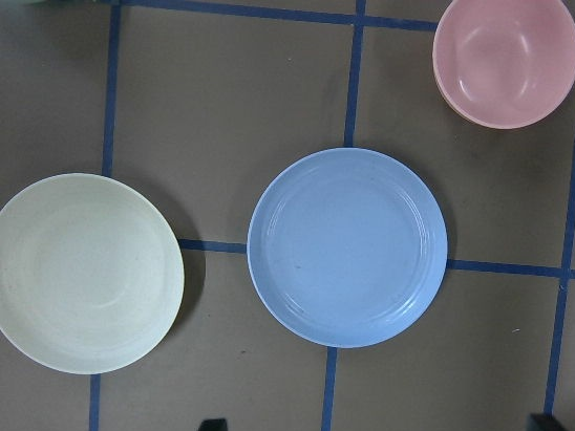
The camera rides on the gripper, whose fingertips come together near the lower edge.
Given the gripper's current pointing direction, how far ahead of the fingertips is the blue plate at (348, 238)? No need to be exact.
35 cm
What's the left-right separation from the fingertips to the pink plate at (507, 55)? No need to be exact.
16 cm right
Would the pink plate at (507, 55) remain out ahead of the end effector after it moves 18 cm forward?
yep
Please state the horizontal and vertical adjustment that aligns the gripper's axis with the blue plate at (348, 238). No need to be exact.
0 cm left and 3 cm up
